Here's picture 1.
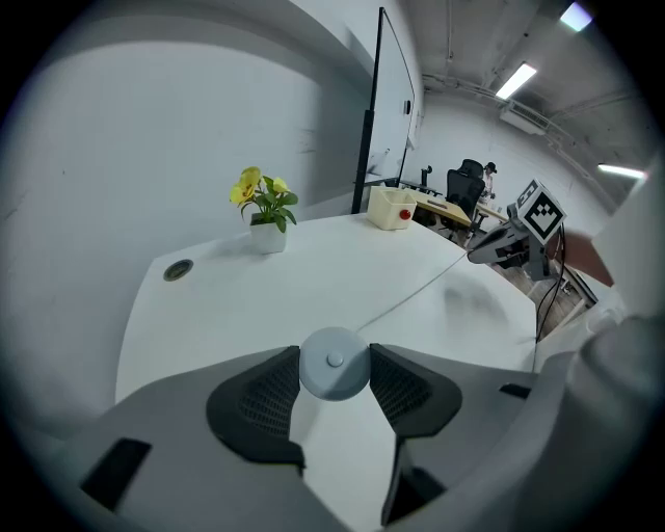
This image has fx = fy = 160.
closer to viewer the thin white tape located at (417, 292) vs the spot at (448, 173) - The thin white tape located at (417, 292).
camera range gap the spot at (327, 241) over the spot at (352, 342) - 26.9cm.
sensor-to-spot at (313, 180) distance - 84.6cm.
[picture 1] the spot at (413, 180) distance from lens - 367.3cm.
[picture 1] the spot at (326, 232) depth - 40.6cm.
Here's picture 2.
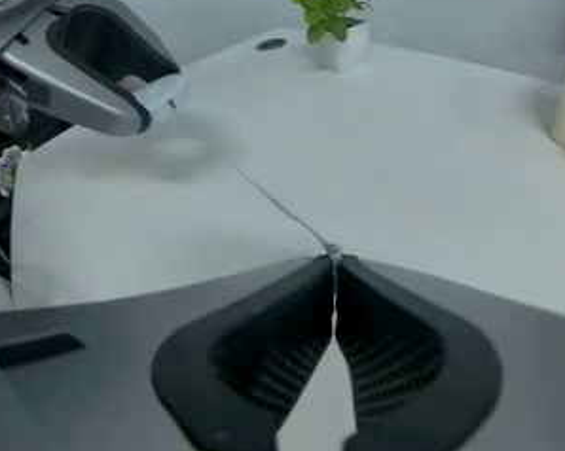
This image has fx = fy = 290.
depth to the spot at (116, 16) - 17.0cm.
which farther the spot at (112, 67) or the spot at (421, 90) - The spot at (421, 90).
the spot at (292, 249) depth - 23.0cm.
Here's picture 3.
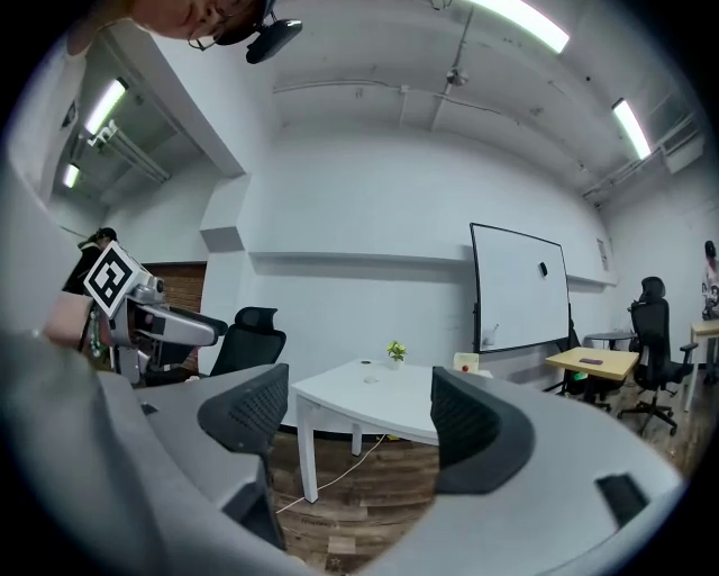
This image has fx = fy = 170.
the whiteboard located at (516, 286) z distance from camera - 102.3cm.
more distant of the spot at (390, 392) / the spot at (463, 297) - The spot at (463, 297).
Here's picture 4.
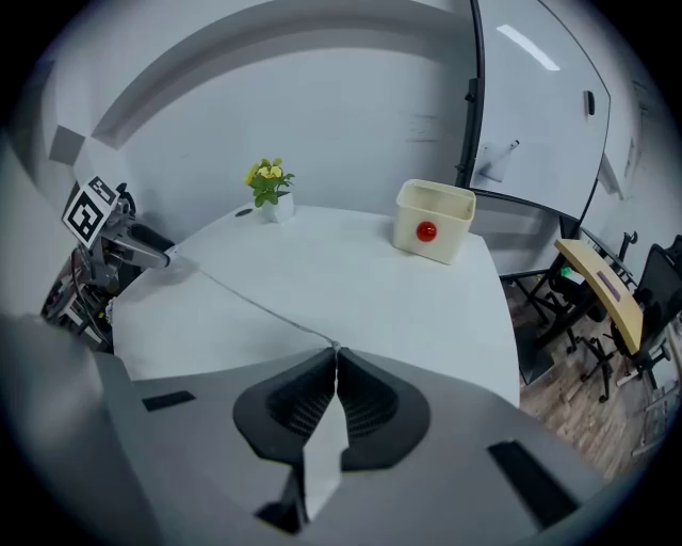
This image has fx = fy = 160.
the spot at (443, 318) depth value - 17.9cm.
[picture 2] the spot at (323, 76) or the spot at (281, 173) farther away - The spot at (323, 76).
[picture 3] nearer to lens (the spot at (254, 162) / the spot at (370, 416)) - The spot at (370, 416).
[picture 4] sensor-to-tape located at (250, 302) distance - 21.7cm.
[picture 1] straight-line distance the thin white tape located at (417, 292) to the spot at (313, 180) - 84.8cm.
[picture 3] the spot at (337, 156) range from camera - 139.0cm.
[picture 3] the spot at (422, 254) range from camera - 121.2cm.
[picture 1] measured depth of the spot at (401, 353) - 7.5cm.
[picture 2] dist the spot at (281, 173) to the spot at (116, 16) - 19.8cm.
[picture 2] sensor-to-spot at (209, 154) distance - 32.8cm.
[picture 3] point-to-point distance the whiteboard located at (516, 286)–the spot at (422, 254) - 77.2cm.
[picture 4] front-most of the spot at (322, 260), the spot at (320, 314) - The spot at (320, 314).
